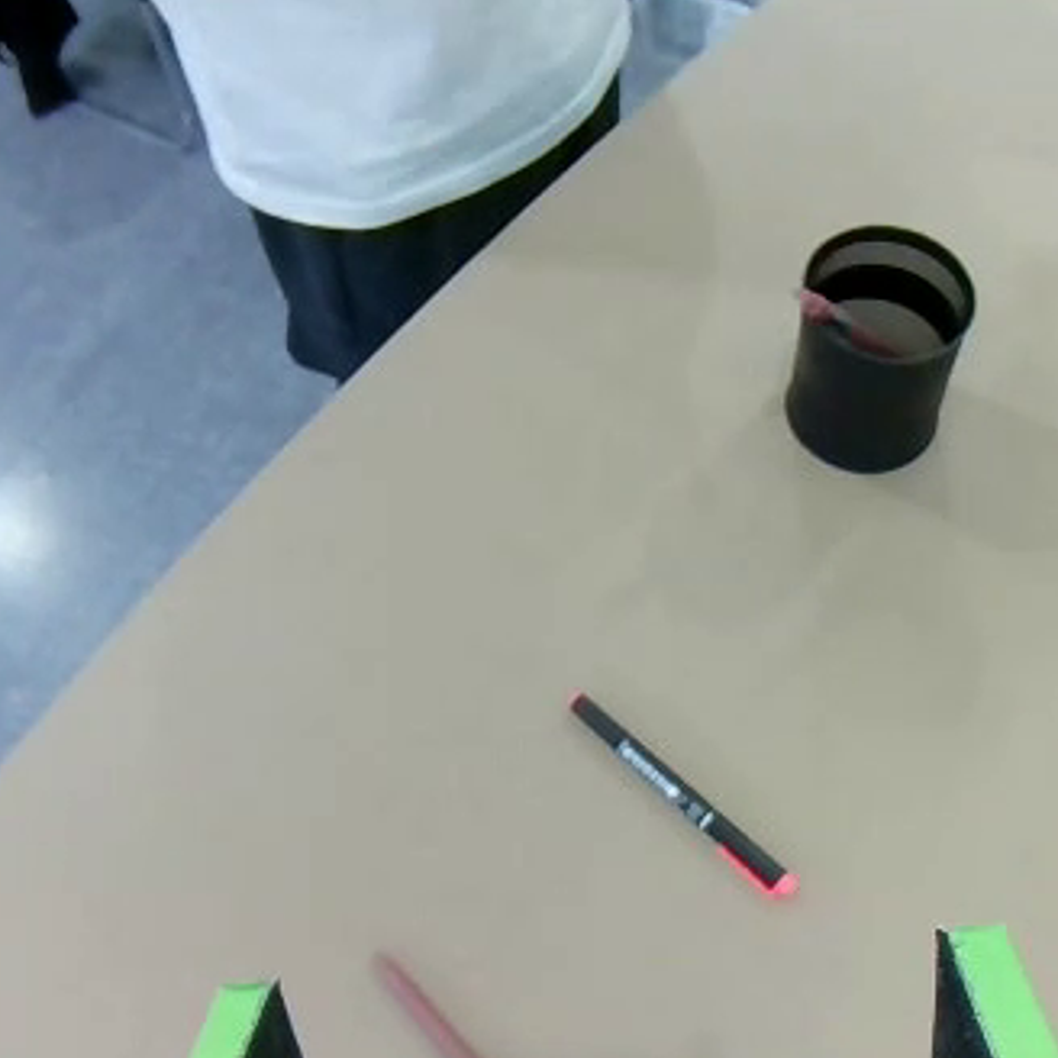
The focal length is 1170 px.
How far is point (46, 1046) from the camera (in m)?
0.51
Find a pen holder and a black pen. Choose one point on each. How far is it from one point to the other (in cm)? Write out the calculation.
Pen holder: at (885, 288), depth ≈ 55.5 cm
Black pen: at (662, 778), depth ≈ 53.2 cm
Gap in the image plane ≈ 26.5 cm
Depth gap = 55.5 − 53.2 = 2.3 cm
Distance = √(gap in the image plane² + depth gap²) = √(26.5² + 2.3²) = 26.6 cm
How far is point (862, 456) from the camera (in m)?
0.58
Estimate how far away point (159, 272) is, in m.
1.90
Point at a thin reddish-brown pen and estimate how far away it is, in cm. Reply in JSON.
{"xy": [459, 1056], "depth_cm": 49.4}
